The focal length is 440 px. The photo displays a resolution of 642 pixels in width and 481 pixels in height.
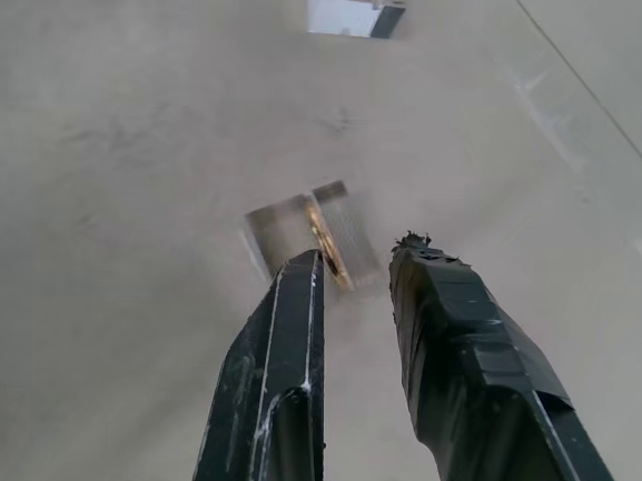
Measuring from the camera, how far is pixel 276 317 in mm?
72

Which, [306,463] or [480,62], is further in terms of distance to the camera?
[480,62]

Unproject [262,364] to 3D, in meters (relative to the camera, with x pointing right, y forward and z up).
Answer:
(-0.009, 0.065, -0.018)

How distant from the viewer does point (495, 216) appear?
141mm

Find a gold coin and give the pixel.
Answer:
(327,248)

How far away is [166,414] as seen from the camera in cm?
10.2

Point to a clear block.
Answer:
(289, 226)

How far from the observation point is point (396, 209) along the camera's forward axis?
13.2 centimetres

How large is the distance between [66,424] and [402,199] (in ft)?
0.34

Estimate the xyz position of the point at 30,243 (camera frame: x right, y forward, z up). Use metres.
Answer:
(-0.070, 0.104, -0.001)

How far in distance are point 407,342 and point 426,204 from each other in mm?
63

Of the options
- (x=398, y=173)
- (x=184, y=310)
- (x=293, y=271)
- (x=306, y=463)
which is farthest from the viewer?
(x=398, y=173)

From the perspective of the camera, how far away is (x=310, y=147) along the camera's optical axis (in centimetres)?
13.0

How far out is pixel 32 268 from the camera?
0.338 feet

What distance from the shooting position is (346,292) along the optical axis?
11.9 centimetres

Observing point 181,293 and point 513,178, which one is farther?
point 513,178

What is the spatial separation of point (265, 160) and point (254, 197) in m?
0.01

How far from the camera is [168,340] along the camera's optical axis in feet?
0.35
